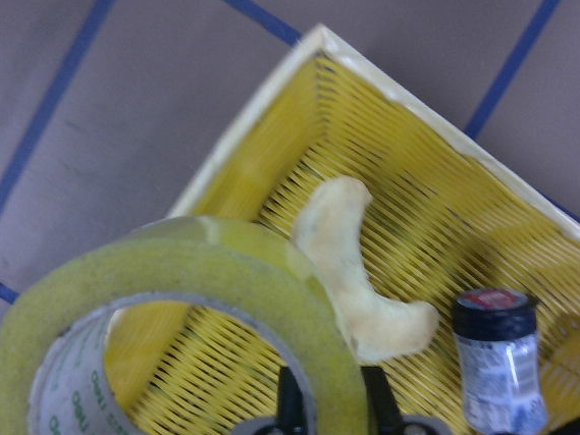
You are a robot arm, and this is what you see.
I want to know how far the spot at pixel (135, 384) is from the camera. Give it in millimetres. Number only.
293
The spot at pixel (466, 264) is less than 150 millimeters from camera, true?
no
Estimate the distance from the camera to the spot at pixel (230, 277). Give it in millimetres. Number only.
125
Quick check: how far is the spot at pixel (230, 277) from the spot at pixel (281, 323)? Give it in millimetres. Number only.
19
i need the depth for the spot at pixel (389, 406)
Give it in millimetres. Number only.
132
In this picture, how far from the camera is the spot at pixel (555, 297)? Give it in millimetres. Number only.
304
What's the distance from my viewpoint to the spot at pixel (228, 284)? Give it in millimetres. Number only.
125
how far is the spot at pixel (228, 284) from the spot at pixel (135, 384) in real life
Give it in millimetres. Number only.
205
